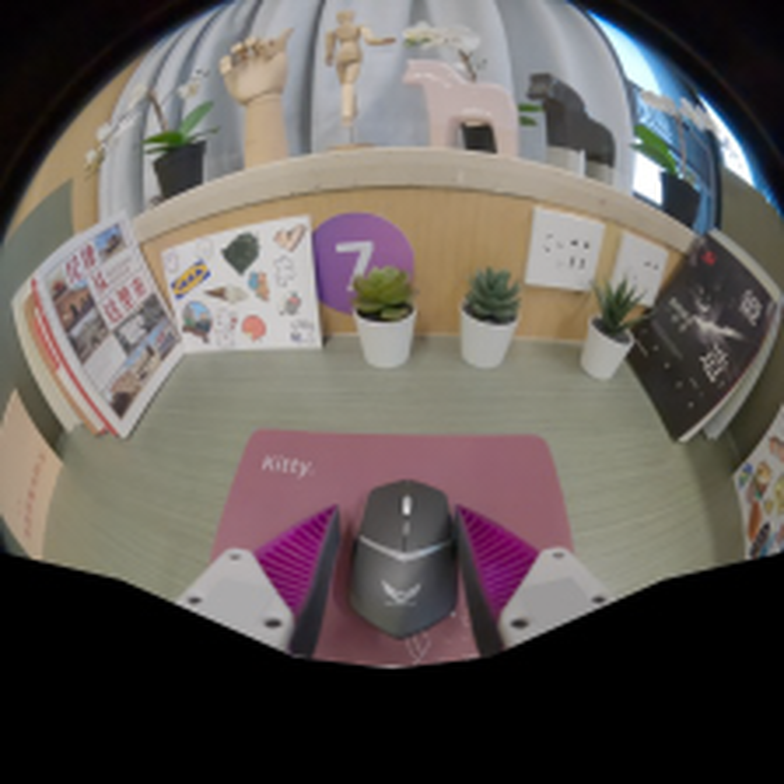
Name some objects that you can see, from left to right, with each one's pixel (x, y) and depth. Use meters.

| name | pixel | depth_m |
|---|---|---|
| white magazine | [250, 285] | 0.305 |
| pink mouse pad | [285, 477] | 0.226 |
| purple round sign | [348, 246] | 0.286 |
| small potted succulent | [383, 299] | 0.276 |
| small potted succulent | [491, 302] | 0.269 |
| small potted succulent | [607, 341] | 0.262 |

